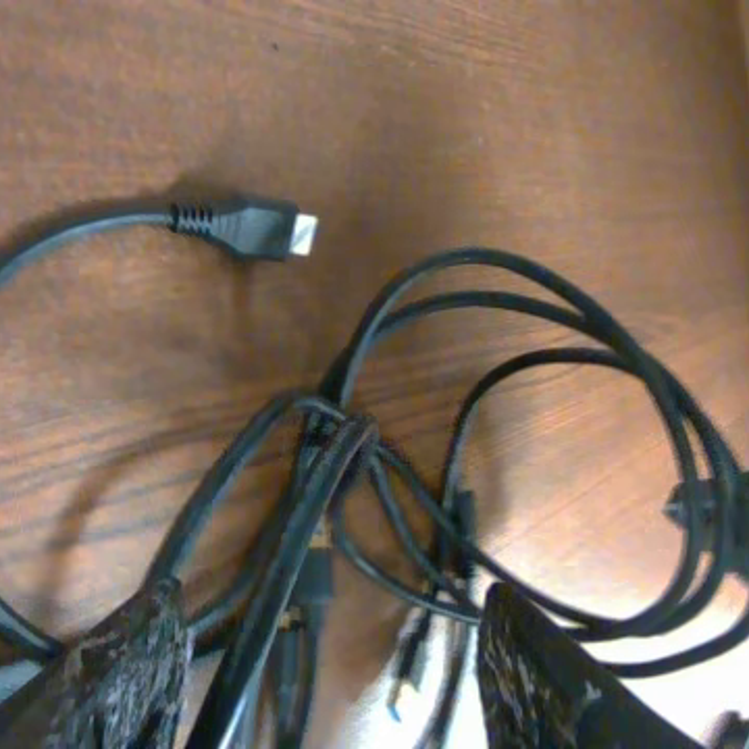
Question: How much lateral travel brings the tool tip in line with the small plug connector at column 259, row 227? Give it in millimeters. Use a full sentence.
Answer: Centering the tool tip on the small plug connector at column 259, row 227 calls for a sideways translation of 29 millimeters to the left.

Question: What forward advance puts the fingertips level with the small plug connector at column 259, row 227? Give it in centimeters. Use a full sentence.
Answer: Depth-wise, along the approach, the small plug connector at column 259, row 227 lies in front of the fingers by 15.8 centimeters.

